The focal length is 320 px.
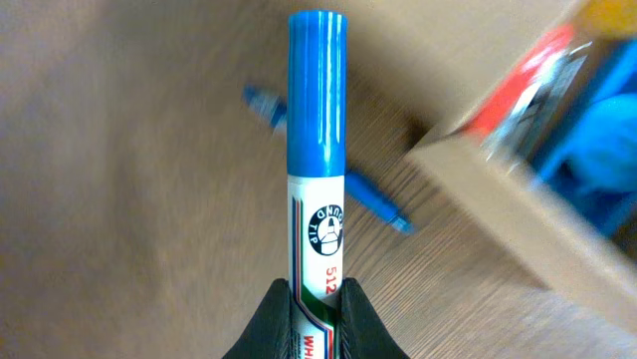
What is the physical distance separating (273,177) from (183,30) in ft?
0.401

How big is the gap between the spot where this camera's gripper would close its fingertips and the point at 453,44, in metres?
0.102

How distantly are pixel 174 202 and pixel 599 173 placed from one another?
26.8cm

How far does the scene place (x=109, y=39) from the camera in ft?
0.762

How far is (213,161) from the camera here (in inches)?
8.98

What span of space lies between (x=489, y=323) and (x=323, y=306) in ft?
0.614

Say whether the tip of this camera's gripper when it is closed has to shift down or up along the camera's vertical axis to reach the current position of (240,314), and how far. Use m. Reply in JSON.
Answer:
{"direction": "down", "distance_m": 0.061}

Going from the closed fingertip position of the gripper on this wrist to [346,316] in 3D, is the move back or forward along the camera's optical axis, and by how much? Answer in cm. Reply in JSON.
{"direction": "back", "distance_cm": 2.4}

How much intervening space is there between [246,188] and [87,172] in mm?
121

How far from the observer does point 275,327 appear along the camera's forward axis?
66mm

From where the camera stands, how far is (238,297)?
0.749 ft

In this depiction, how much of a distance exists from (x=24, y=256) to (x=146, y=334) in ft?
0.364

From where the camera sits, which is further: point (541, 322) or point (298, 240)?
point (541, 322)

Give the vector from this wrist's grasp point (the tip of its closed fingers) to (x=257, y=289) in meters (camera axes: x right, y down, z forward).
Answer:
(-0.042, 0.043, 0.132)

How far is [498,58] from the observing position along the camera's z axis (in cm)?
11.6

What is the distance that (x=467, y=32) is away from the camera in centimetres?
11.9

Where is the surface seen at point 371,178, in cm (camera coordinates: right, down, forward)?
(3.6, -0.2, 21.9)

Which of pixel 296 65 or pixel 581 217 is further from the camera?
pixel 581 217

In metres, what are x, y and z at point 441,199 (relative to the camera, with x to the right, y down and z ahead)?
(0.082, 0.013, 0.216)

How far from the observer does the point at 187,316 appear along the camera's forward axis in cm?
23.2

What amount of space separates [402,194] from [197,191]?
0.143 meters

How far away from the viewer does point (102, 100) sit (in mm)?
234

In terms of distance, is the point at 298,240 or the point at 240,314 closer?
the point at 298,240

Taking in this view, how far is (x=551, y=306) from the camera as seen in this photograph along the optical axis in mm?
212

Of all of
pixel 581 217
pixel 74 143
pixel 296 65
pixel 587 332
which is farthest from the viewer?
pixel 74 143

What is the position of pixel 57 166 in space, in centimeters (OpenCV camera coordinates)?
(-19.4, -1.1, 23.8)

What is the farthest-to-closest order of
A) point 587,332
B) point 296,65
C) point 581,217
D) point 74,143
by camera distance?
point 74,143, point 587,332, point 581,217, point 296,65
